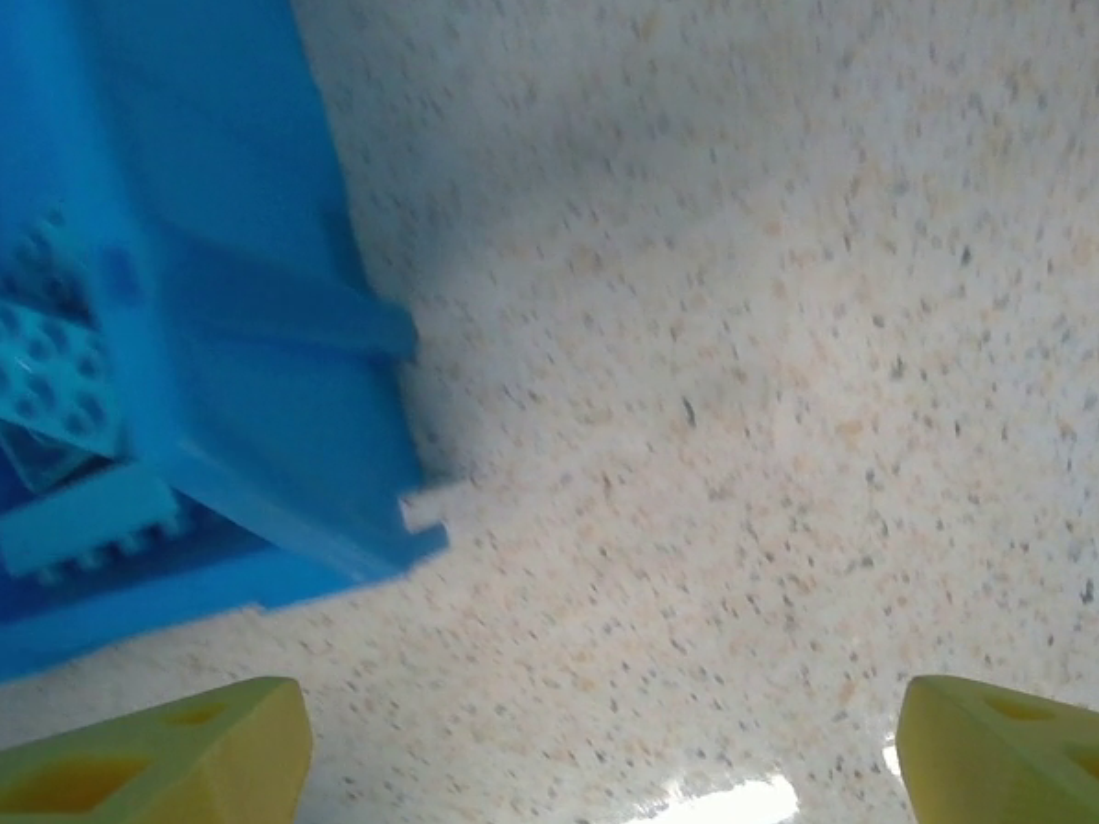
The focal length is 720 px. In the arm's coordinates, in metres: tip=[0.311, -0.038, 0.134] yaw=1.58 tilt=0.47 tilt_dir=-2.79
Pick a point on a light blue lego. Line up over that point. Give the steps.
Light blue lego: at (103, 512)
Where the gripper would land: (669, 552)
Gap right in the picture: about -0.162 m
Gap up in the picture: about 0.014 m
Picture right, in the arm's axes = (cos(yaw), sin(yaw)) = (cos(1.58), sin(1.58)) = (-0.009, 1.000)
Picture up, in the arm's axes = (-sin(yaw), cos(yaw)) = (-1.000, -0.009)
Move = gap right * picture right + gap up * picture up = -0.162 * (-0.009, 1.000) + 0.014 * (-1.000, -0.009) = (-0.013, -0.162) m
Goal = tip + move = (0.311, -0.038) + (-0.013, -0.162) = (0.298, -0.200) m
Length of the move = sqrt((-0.013)^2 + (-0.162)^2) = 0.163 m
Already lined up (within 0.02 m)? 0.163 >= 0.02, so no
